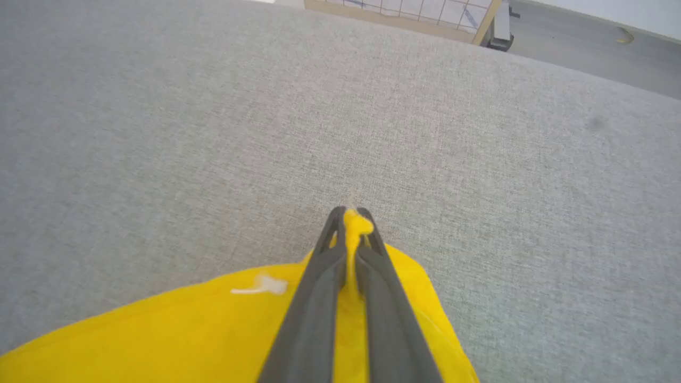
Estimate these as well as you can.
> Checking: how far is the spot at (478, 306) from my camera right now in cm? Round it.
12cm
> Is the spot at (264, 188) located more distant from the camera compared to the spot at (551, 25)? True or false?
false
> Measure the straight-line distance from the spot at (189, 25) to the spot at (536, 279). I need it in cm. Round it.
29cm
> Range to the spot at (189, 25) in cm? Round it.
21cm
> In three-dimensional space, how far apart are the spot at (551, 25) and the spot at (264, 188) in cm? Round it.
99cm
> Would you say the spot at (489, 113) is behind the spot at (536, 279), depth-wise, from the camera's view? True or false?
true
> Estimate how far from the lens the spot at (216, 59) is. I need it in cm. Round it.
19cm
